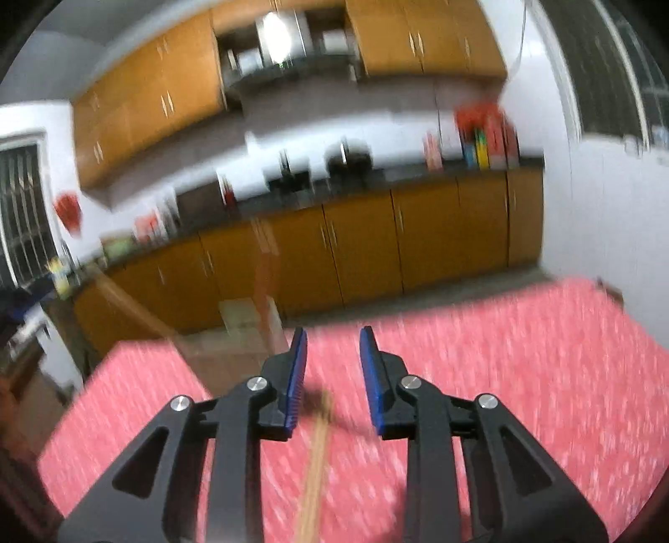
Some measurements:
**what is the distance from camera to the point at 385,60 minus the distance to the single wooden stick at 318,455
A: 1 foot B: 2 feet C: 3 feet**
C

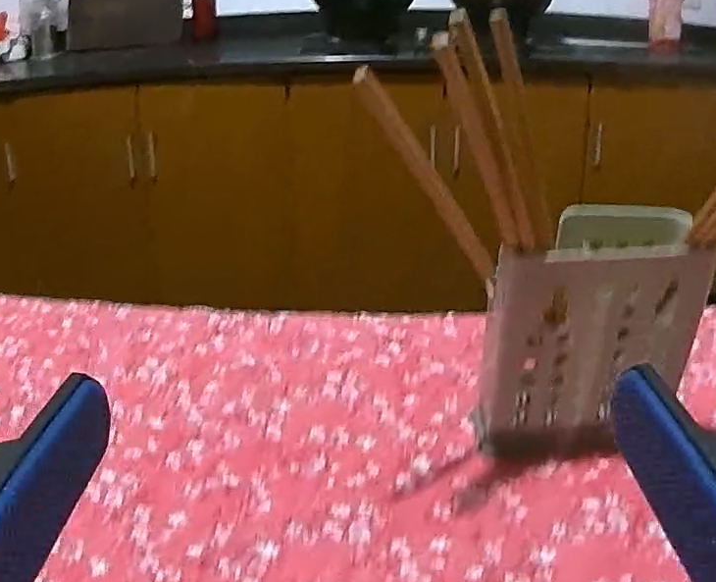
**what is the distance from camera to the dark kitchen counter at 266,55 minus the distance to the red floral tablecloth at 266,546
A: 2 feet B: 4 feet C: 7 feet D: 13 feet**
B

